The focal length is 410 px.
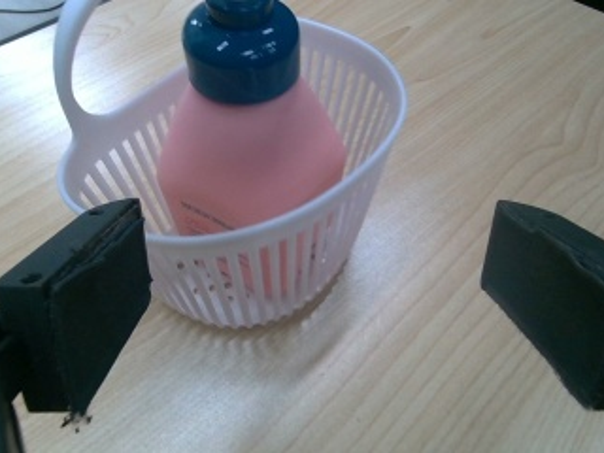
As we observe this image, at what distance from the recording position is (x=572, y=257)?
0.244 ft

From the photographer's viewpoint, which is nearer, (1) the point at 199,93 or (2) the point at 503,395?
(1) the point at 199,93

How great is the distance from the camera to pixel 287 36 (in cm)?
12.6

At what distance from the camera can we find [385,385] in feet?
0.64

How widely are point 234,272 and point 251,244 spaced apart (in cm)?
1.9

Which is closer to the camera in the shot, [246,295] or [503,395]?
[246,295]

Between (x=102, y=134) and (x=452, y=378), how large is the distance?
191 mm

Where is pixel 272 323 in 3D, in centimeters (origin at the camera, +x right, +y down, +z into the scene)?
(-1.5, 5.0, 21.2)

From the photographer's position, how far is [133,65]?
32.6 centimetres

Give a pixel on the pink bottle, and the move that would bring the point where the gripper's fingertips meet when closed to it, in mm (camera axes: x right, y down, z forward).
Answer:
(244, 150), offset (-27, -29, 30)

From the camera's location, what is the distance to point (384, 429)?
186mm

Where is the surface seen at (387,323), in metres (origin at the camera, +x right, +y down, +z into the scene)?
(0.044, 0.050, 0.213)

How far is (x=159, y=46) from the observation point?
34.0 centimetres

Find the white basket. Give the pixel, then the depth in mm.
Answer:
(268,255), 149 mm

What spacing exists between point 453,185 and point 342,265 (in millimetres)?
95

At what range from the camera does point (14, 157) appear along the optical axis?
0.880ft

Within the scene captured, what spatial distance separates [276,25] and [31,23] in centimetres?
173.8

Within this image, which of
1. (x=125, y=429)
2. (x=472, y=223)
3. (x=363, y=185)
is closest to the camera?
(x=363, y=185)

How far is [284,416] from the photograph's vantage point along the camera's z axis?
187 millimetres
